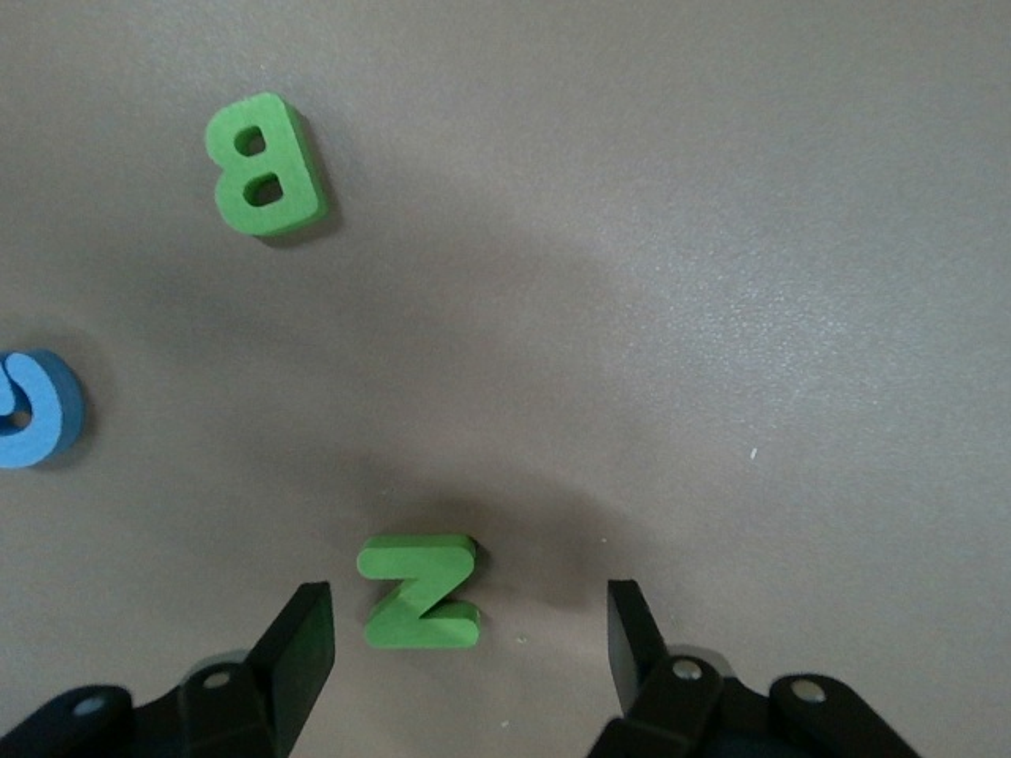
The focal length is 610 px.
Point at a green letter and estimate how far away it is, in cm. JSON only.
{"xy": [258, 122], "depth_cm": 14.6}
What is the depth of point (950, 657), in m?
0.167
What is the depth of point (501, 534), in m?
0.167
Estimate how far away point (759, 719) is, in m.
0.103
